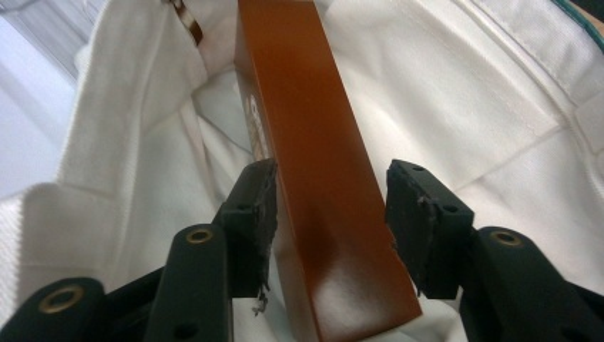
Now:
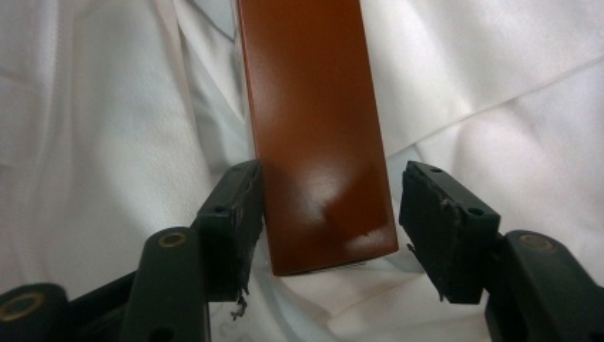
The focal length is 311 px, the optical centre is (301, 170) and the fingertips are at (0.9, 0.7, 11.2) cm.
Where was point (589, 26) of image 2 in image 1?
[518, 122]
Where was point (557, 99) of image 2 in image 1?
[514, 174]
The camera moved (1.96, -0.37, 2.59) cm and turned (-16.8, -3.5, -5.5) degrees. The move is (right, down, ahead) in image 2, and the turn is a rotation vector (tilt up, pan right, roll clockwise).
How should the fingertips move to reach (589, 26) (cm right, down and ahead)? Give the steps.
Same point in image 1: (518, 122)
Lens distortion: small
With the camera's turn undone = (518, 122) rotated by (16.8, 3.5, 5.5) degrees = (577, 42)
Disparity in y = 42 - 26 = 16 px
Pixels from centre = 42 - 170 = -128 px
Depth = (focal length * move down - pixels from centre * move ahead) / disparity = (311 * (-0.37) - (-128) * 2.59) / 16 = (-115.07 - (-331.52)) / 16 = 216.45 / 16 = 13.5 cm
Right of the camera = (x - centre x) * depth / focal length = (589 - 301) * 13.5 / 311 = 12.5 cm
Down from the camera = (y - centre y) * depth / focal length = (26 - 170) * 13.5 / 311 = -6.3 cm
Offset = (right, down, depth) - fingertips = (12.5, -6.3, 13.5) - (0.9, 0.7, 11.2) = (11.6, -7.0, 2.3) cm
Between the fingers? no
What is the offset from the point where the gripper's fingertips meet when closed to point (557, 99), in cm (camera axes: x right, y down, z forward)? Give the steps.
Same point in image 1: (514, 174)
Lens distortion: small
With the camera's turn undone = (514, 174) rotated by (16.8, 3.5, 5.5) degrees = (554, 102)
Disparity in x = 554 - 557 = -3 px, too small to triangulate
Depth by eye ~ 14.6 cm
Right of the camera ~ 12.2 cm
Down from the camera ~ -3.4 cm
Offset = (right, down, depth) - fingertips = (12.2, -3.4, 14.6) - (0.9, 0.7, 11.2) = (11.3, -4.1, 3.4) cm
Between the fingers? no
